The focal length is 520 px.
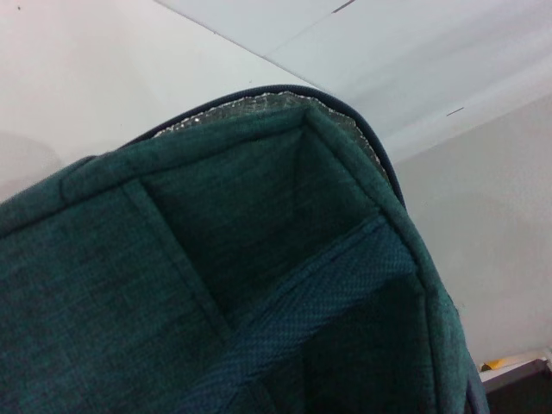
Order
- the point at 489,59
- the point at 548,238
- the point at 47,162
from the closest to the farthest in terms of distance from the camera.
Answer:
the point at 47,162 < the point at 489,59 < the point at 548,238

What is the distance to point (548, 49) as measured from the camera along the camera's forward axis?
1.008m

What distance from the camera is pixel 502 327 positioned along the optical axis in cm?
155.0

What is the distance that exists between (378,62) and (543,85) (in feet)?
2.422

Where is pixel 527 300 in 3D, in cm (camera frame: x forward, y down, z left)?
(151.4, 26.1, -73.3)

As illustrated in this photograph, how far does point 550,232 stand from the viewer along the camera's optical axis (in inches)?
57.78

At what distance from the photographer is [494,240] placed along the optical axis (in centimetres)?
153.0

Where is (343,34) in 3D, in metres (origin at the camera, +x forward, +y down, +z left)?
(0.652, -0.217, -0.091)

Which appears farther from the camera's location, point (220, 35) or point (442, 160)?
point (442, 160)

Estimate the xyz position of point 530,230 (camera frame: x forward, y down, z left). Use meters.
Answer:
(1.488, 0.060, -0.730)

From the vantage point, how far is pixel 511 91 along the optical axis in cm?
124.3

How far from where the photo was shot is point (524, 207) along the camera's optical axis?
1.488 m

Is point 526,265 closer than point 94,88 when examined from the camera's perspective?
No

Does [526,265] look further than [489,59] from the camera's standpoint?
Yes

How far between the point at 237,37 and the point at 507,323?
1314 millimetres

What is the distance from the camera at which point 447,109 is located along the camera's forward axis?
1184 mm

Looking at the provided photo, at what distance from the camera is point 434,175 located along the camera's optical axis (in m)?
1.580

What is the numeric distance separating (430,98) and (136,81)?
2.582 ft

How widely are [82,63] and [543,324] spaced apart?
1517mm

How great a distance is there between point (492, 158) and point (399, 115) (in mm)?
553

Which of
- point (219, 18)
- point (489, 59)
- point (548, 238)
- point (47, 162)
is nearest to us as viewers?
point (47, 162)

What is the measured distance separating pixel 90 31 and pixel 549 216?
141.6 cm

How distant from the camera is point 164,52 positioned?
1.512 ft
